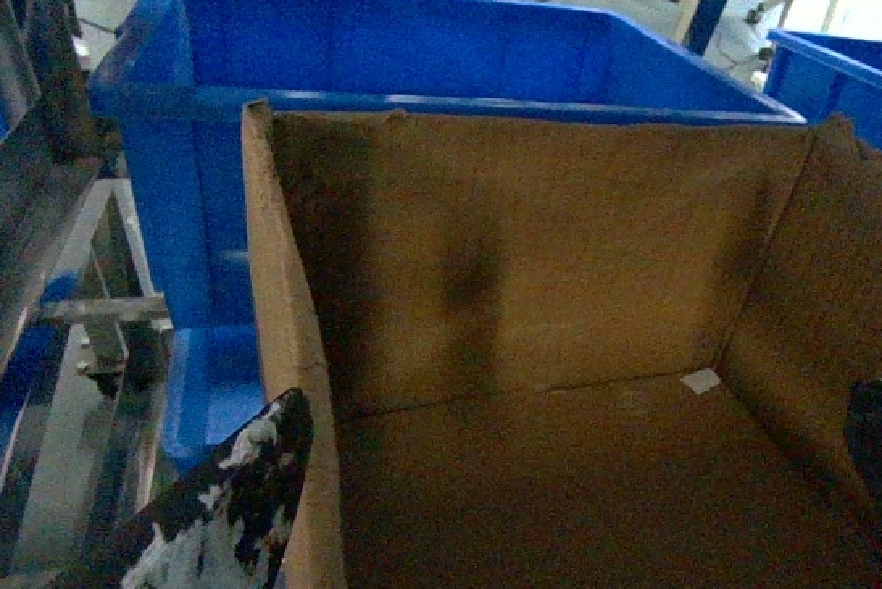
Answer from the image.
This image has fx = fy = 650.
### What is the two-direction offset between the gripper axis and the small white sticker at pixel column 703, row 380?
The sideways and vertical offset from the gripper's axis to the small white sticker at pixel column 703, row 380 is 11.9 cm to the right and 24.0 cm down.

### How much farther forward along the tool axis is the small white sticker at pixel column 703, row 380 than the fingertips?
In the gripper's forward direction, the gap from the tips to the small white sticker at pixel column 703, row 380 measures 28.0 cm.

